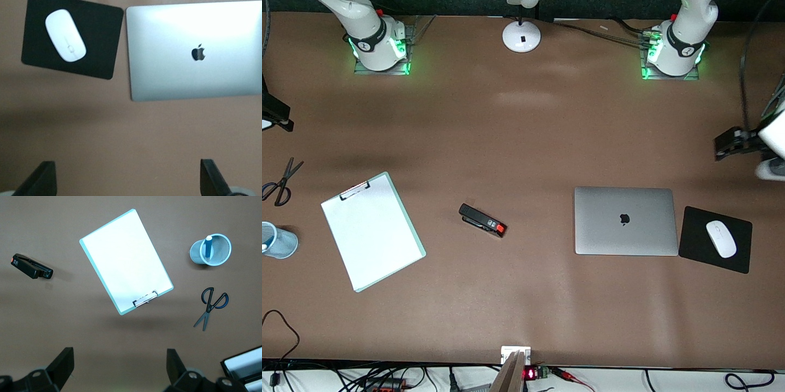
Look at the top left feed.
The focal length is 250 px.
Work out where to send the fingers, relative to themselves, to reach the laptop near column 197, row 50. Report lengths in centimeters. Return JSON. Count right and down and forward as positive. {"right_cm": 12.5, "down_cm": -7.7, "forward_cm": 38.8}
